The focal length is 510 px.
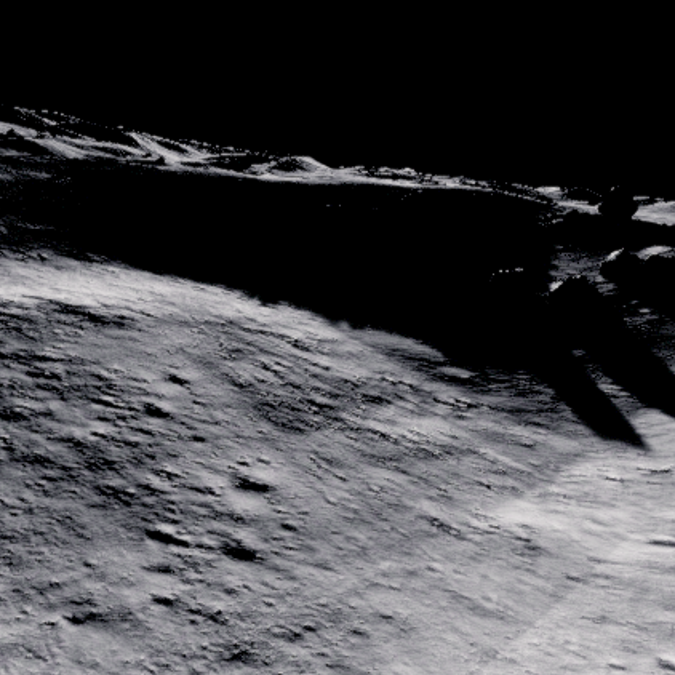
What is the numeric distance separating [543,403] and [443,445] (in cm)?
764

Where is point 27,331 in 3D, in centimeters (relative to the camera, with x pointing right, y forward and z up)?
(-1517, 2399, 23)

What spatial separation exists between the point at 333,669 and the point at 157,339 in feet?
63.3

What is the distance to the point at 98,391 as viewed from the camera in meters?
20.0

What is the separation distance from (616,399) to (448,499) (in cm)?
1350

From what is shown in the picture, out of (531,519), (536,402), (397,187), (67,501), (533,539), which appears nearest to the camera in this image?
(67,501)

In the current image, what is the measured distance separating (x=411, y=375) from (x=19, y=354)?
64.3ft

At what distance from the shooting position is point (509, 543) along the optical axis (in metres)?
16.0

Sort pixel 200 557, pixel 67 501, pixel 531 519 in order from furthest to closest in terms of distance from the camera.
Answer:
1. pixel 531 519
2. pixel 67 501
3. pixel 200 557

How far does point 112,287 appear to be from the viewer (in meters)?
34.8

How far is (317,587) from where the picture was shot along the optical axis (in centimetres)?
1271

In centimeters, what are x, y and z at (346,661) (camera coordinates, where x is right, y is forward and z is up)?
(19, 1070, -719)

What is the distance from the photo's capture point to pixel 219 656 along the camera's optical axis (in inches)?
401

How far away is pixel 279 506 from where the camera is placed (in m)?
15.6

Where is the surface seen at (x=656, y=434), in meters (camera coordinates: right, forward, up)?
(13.86, 23.33, -4.37)

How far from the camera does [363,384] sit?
26110mm

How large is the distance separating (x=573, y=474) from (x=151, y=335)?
2075cm

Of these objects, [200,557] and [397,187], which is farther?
[397,187]

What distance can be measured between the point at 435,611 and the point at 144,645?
7136 mm

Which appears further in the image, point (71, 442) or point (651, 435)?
point (651, 435)

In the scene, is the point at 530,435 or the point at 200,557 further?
the point at 530,435

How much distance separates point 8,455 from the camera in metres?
15.3

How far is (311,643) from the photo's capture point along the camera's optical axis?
36.0ft
